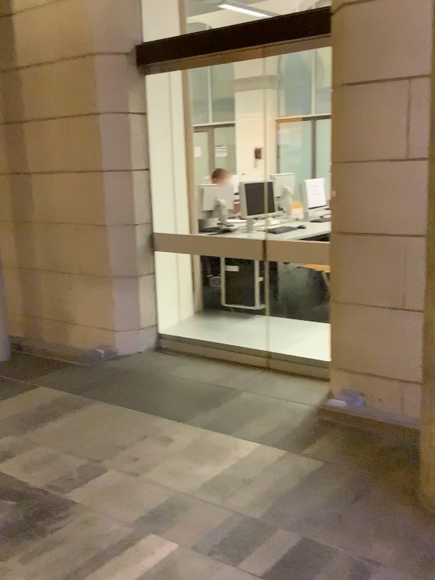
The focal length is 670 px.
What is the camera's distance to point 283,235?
431 centimetres

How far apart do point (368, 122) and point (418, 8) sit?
1.88ft

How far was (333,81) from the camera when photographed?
360cm

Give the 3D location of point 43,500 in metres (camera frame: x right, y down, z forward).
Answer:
(-0.74, 0.89, 2.82)

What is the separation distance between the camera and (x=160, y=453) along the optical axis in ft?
10.6

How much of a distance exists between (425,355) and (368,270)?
114 centimetres

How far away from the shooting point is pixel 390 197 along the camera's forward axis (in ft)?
11.5

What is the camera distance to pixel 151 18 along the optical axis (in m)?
4.71

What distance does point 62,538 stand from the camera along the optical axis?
2.53 metres

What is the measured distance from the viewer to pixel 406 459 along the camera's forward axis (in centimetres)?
312

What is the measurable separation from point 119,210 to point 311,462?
245cm

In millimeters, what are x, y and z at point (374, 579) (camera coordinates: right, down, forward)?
(520, 958, 2234)

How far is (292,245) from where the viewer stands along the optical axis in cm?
427

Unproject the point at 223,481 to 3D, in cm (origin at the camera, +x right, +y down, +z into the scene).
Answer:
(3, 84, 294)

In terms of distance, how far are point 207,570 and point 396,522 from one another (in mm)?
767

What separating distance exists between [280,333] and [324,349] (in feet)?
1.39

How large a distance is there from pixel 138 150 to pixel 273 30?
4.16 feet

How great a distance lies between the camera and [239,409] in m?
3.79
